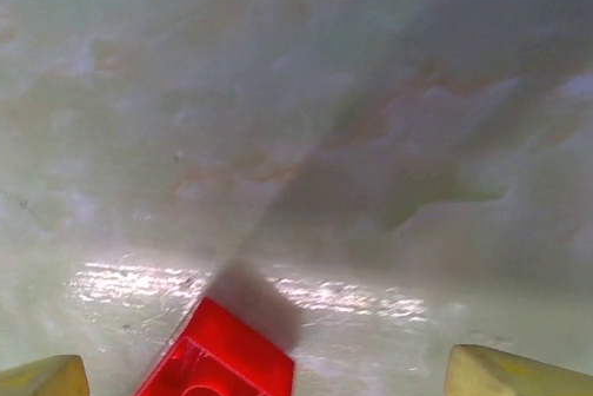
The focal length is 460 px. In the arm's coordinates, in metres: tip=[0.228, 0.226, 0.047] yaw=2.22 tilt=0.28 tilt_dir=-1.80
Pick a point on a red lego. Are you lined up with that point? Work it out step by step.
Red lego: pixel (215, 393)
Going straight down, the gripper lands at: (288, 297)
Offset right in the image ≈ -0.016 m
Offset up in the image ≈ -0.018 m
Image right, in the arm's axes = (cos(yaw), sin(yaw)) = (cos(2.22), sin(2.22)) = (-0.605, 0.797)
Image up, in the arm's axes = (-sin(yaw), cos(yaw)) = (-0.797, -0.605)
Move = offset right · image right + offset up · image up = -0.016 · (-0.605, 0.797) + (-0.018) · (-0.797, -0.605) = (0.024, -0.002) m
Goal = tip + move = (0.228, 0.226) + (0.024, -0.002) = (0.252, 0.224) m
Distance to move = √(0.024² + (-0.002)²) = 0.024 m
Lined up (within 0.02 m)? 0.024 ≥ 0.02, so no
